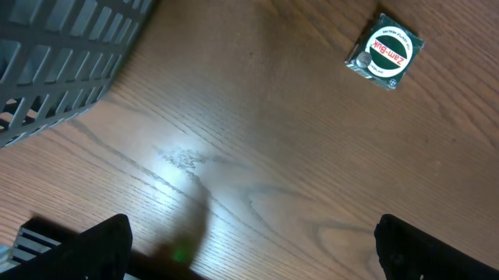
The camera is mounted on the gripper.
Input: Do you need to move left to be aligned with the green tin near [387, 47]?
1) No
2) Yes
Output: 1)
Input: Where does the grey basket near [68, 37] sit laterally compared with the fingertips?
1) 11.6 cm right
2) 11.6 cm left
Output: 2)
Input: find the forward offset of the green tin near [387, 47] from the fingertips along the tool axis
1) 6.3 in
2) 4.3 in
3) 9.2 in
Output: 3)
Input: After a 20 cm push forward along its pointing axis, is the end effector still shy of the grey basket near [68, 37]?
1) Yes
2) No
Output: 2)
